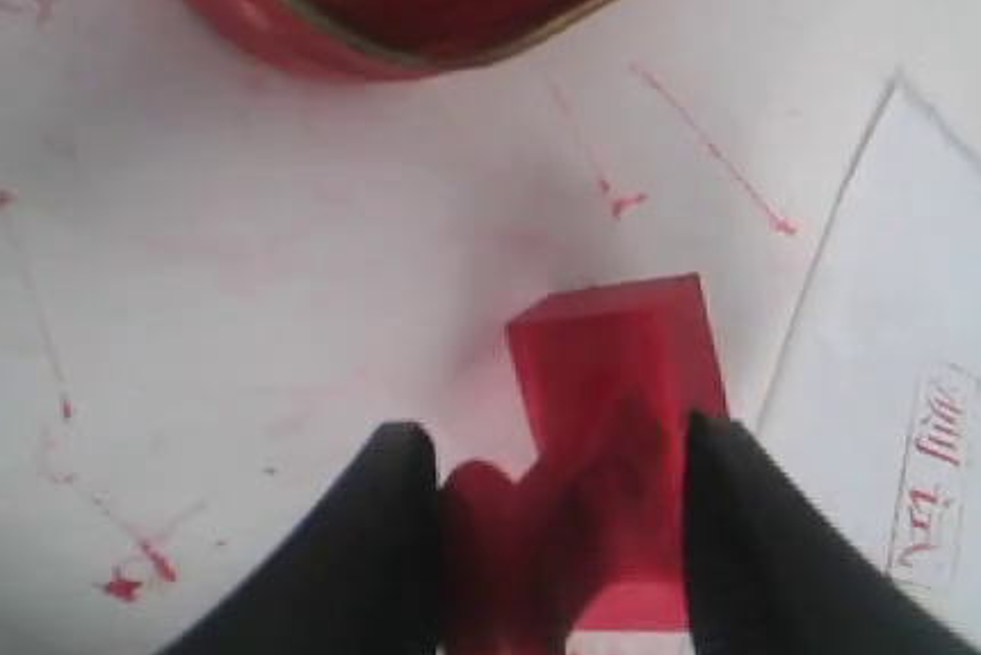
fingertips to the red stamp located at x=941, y=434, forward component along the gripper's axis only?
Options: 7.6 centimetres | 16.6 centimetres
7.6 centimetres
Sideways move to line up with the red stamp located at x=941, y=434, please.
Options: right by 7.0 centimetres | left by 7.0 centimetres
right by 7.0 centimetres
